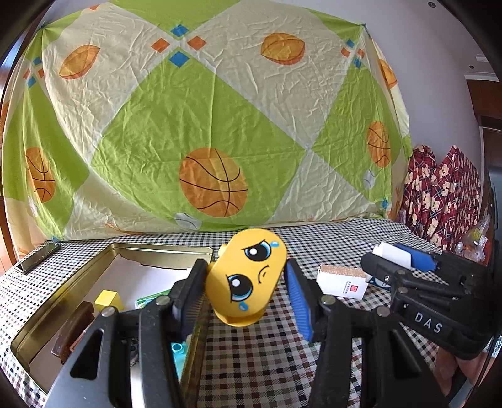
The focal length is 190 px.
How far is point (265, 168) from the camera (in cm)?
43.5
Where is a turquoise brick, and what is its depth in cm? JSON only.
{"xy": [177, 348], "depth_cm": 11.9}
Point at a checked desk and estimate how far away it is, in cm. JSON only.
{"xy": [267, 361], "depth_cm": 15.0}
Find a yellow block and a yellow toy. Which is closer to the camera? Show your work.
Yellow block: at (108, 300), depth ~ 17.2 cm
Yellow toy: at (248, 276), depth ~ 10.4 cm
Comparison: 10.4 < 17.2
Closer: yellow toy
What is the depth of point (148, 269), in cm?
29.0
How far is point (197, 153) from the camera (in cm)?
38.9
